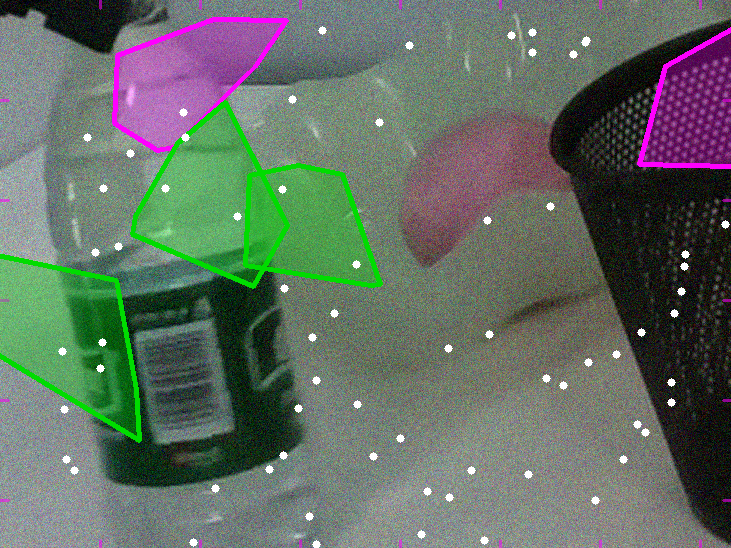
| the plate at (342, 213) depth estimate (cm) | 63.4 |
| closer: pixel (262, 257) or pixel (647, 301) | pixel (647, 301) |
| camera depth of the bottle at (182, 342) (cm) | 42.1 |
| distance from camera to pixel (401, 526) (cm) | 44.6 |
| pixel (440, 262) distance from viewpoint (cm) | 47.7 |
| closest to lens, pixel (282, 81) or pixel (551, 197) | pixel (551, 197) |
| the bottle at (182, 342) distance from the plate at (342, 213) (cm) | 22.1 |
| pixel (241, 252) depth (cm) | 42.4 |
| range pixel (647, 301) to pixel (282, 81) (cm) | 57.8 |
